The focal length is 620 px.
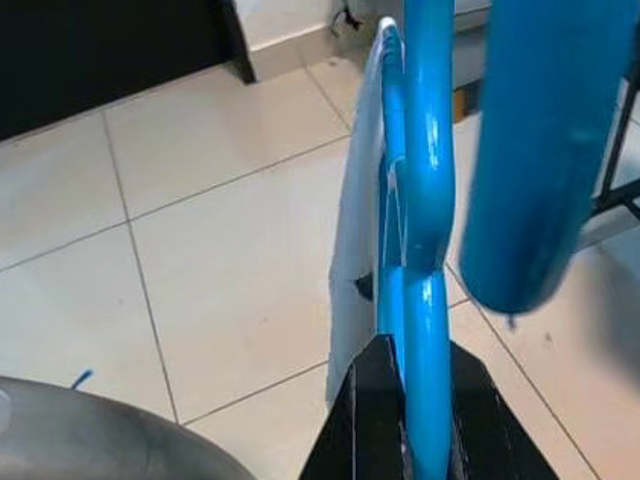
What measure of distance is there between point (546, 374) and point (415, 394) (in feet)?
3.191

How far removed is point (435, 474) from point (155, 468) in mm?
368

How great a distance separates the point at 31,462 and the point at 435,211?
1.126ft

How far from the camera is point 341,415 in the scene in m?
0.079

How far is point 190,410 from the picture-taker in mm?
1084

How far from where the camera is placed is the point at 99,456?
37.1 cm

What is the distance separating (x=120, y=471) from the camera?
37.8 centimetres

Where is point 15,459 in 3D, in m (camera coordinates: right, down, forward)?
(-0.164, 0.119, 0.341)

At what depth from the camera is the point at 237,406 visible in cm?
106.2

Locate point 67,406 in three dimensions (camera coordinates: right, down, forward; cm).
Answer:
(-15.2, 10.1, 38.0)

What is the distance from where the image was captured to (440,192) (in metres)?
0.076

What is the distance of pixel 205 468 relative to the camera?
0.435m

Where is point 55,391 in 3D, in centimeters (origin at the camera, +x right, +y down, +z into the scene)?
(-16.3, 9.4, 38.9)

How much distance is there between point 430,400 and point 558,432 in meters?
0.928

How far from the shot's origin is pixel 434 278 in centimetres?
7.9

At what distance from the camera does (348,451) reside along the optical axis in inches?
2.82
